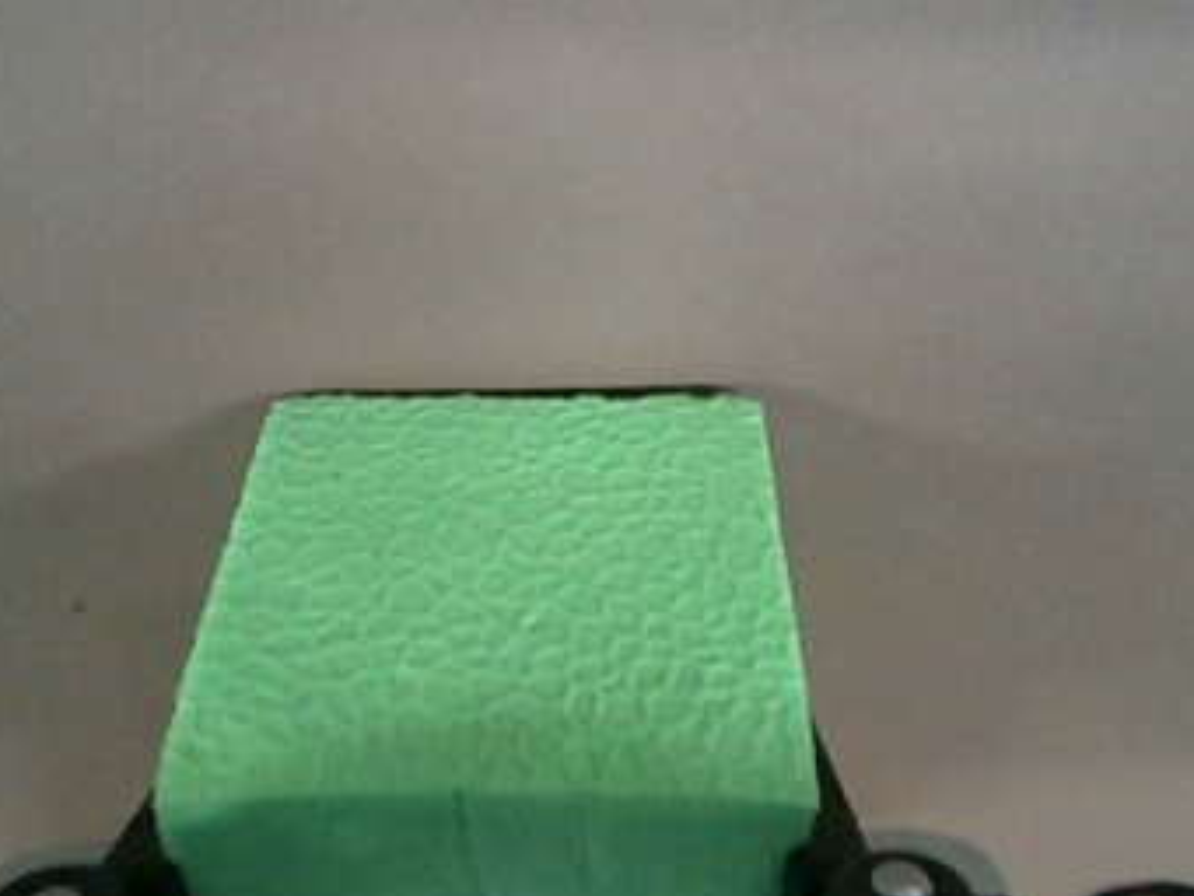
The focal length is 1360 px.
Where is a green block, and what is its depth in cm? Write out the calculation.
Position in the image: (488, 782)
Edge pixels: (165, 743), (809, 734)
Size in pixels = sqrt((809 - 165)**2 + (743 - 734)**2) = 644 px
Actual size ~ 5.7 cm
Depth = focal length * actual size / size in pixels = 1360 * 5.7 / 644 = 12.0 cm
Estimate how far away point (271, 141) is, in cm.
15.4
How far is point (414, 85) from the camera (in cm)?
15.2
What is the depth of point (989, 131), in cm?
15.9
